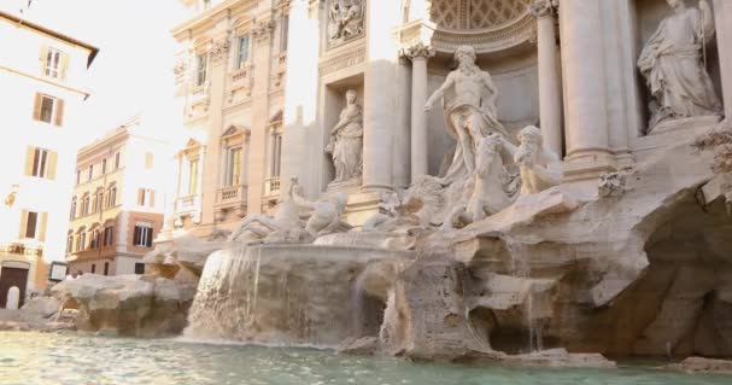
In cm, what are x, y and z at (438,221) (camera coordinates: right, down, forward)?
(129, 52, 1162)

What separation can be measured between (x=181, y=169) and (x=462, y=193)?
13702 mm

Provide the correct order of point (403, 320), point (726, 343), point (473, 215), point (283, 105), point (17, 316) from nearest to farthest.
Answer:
1. point (403, 320)
2. point (726, 343)
3. point (473, 215)
4. point (17, 316)
5. point (283, 105)

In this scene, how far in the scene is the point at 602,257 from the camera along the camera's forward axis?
6860 millimetres

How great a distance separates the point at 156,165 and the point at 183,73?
1558 cm

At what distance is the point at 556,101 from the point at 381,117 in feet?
14.2

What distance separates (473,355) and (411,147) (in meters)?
9.57

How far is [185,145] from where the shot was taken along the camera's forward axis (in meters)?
22.9

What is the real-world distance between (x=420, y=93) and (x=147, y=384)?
11.8 metres

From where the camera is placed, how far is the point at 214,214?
20879 mm

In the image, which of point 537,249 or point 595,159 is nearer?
point 537,249

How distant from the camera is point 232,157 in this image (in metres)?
21.3

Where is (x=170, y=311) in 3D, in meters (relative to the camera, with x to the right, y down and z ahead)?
(-3.26, 1.99, 10.84)

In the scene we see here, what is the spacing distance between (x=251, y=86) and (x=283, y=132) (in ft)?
12.1

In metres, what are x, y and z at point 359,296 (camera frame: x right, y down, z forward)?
(-0.08, 1.30, 8.12)

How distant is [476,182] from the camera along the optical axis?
9764 mm

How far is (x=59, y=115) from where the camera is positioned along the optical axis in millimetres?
27234

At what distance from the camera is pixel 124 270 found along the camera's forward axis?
3595cm

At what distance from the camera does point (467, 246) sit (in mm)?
7104

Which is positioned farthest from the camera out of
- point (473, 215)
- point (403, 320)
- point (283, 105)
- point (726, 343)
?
point (283, 105)

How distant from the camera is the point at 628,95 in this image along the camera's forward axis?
1137cm

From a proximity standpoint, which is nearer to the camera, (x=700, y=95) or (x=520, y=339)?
(x=520, y=339)

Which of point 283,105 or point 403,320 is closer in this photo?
point 403,320
